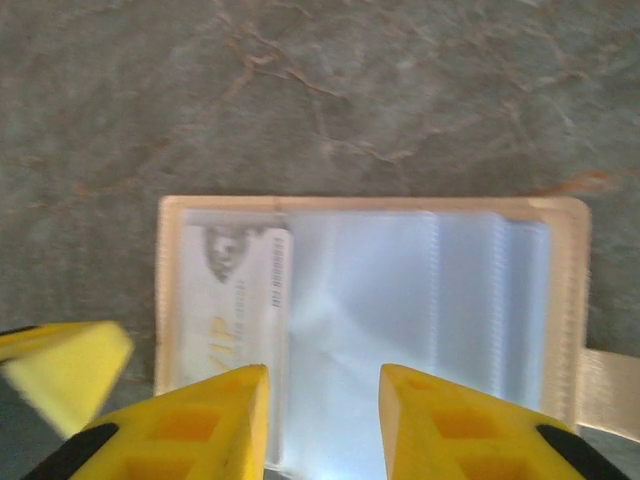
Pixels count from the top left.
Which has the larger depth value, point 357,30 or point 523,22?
Point 357,30 is further away.
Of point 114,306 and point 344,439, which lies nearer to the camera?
Looks like point 344,439.
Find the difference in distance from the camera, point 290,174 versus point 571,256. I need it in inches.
Point 290,174 is farther by 1.8 in.
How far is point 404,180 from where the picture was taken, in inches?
Somewhere near 5.2 in.
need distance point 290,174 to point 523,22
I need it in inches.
Somewhere around 3.6 in.
